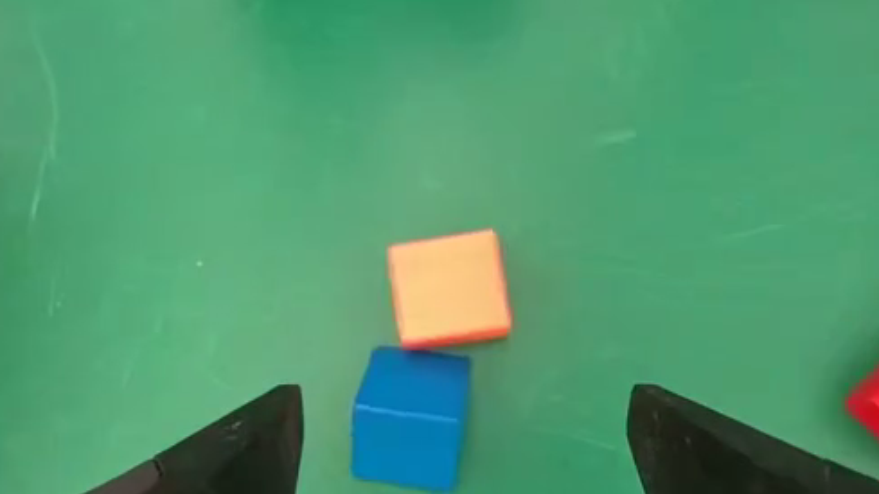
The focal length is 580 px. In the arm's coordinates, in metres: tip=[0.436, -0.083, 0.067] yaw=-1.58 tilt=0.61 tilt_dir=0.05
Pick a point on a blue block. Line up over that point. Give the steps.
Blue block: pixel (412, 401)
Spot straight below the gripper: (458, 436)
Error right in the picture ≈ -0.012 m
Error up in the picture ≈ 0.010 m
Picture right, in the arm's axes = (cos(yaw), sin(yaw)) = (cos(-1.58), sin(-1.58)) = (-0.009, -1.000)
Picture up, in the arm's axes = (-sin(yaw), cos(yaw)) = (1.000, -0.009)
Move = error right · picture right + error up · picture up = -0.012 · (-0.009, -1.000) + 0.010 · (1.000, -0.009) = (0.010, 0.012) m
Goal = tip + move = (0.436, -0.083) + (0.010, 0.012) = (0.446, -0.071) m
Length of the move = √(0.010² + 0.012²) = 0.016 m
Already lined up (within 0.02 m)? 0.016 < 0.02, so yes
